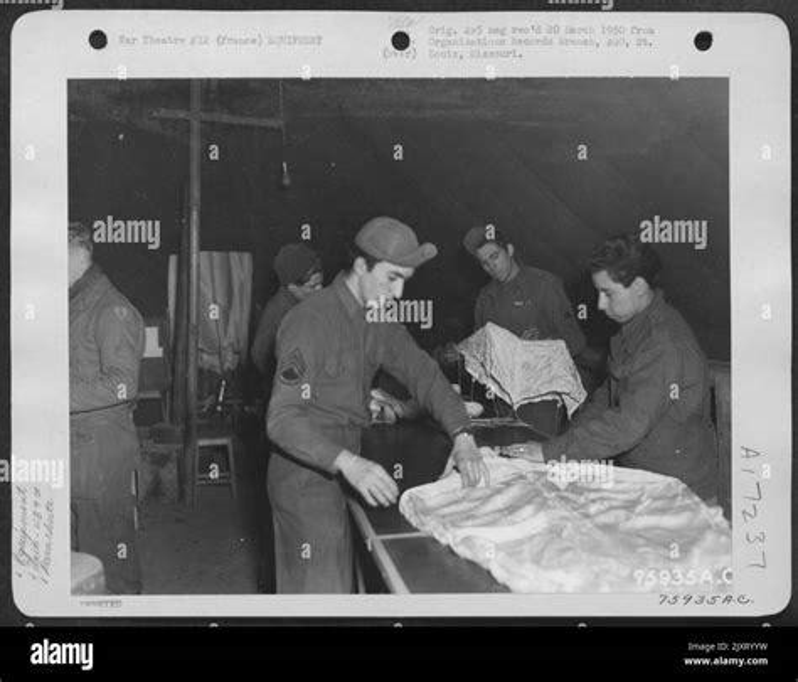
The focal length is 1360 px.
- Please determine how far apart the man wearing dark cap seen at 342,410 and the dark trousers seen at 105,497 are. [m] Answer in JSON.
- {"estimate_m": 0.87}
